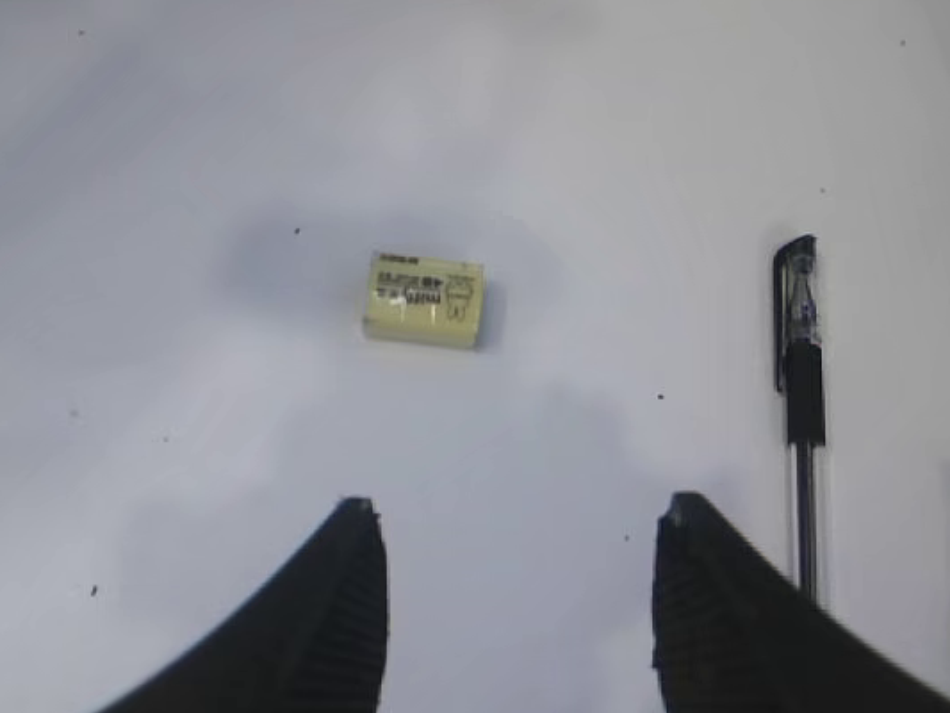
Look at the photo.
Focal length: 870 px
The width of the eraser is 31 millimetres.
